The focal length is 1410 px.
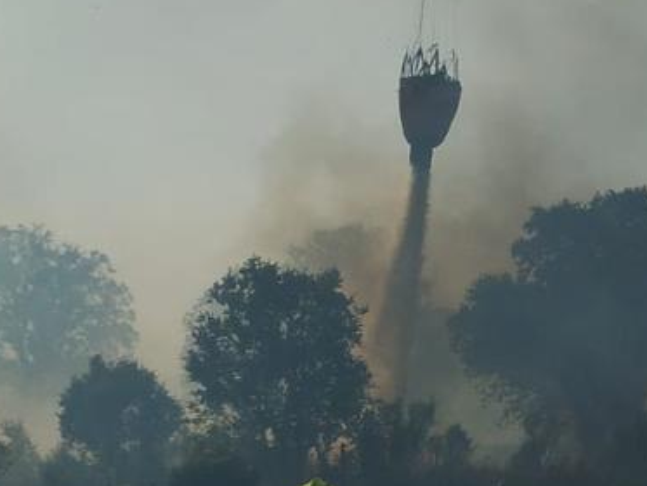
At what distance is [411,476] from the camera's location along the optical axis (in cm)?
3985

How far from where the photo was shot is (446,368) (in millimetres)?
63269

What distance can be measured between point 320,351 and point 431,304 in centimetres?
1575

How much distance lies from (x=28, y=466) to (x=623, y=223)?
1080 inches

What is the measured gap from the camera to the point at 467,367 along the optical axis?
197 ft

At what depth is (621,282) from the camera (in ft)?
197

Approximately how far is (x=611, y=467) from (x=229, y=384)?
55.3ft

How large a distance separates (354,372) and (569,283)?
48.8 feet

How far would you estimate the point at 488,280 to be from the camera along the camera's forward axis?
61.6 metres

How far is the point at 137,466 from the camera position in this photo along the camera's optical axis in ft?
190

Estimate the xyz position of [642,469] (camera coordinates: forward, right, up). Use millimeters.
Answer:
(35305, 8151, -5816)

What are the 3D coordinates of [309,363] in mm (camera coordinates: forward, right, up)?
(49229, -416, -4174)

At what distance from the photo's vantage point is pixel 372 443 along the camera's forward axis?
142ft

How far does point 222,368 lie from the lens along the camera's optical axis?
50.5 metres

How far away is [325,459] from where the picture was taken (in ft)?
152

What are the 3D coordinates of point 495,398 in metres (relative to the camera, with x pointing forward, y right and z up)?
(60.16, 7.37, -6.68)
